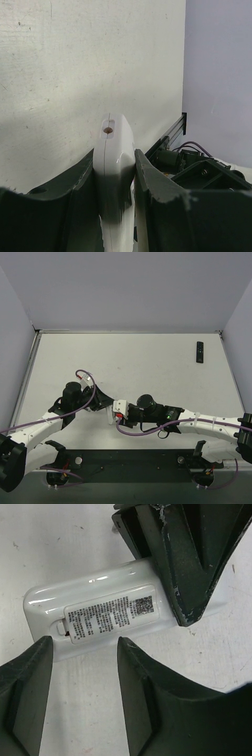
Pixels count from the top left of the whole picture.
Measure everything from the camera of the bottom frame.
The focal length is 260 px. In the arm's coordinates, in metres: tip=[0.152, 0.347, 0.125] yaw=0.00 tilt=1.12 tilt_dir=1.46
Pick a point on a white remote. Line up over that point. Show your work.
White remote: pixel (104, 612)
Where the gripper would land: (82, 644)
Gap right in the image ≈ 0.011 m
Gap up in the image ≈ 0.018 m
Image right, in the arm's axes = (cos(yaw), sin(yaw)) = (cos(0.00), sin(0.00)) = (1.000, 0.000)
Image up, in the arm's axes = (-sin(yaw), cos(yaw)) = (0.000, 1.000)
Move = gap right × image right + gap up × image up = 0.011 × (1.000, 0.000) + 0.018 × (0.000, 1.000) = (0.011, 0.018) m
Target = tip + move = (0.152, 0.347) + (0.011, 0.018) = (0.163, 0.365) m
Length of the move = √(0.011² + 0.018²) = 0.021 m
Lined up before the move (within 0.02 m)? 0.021 ≥ 0.02, so no
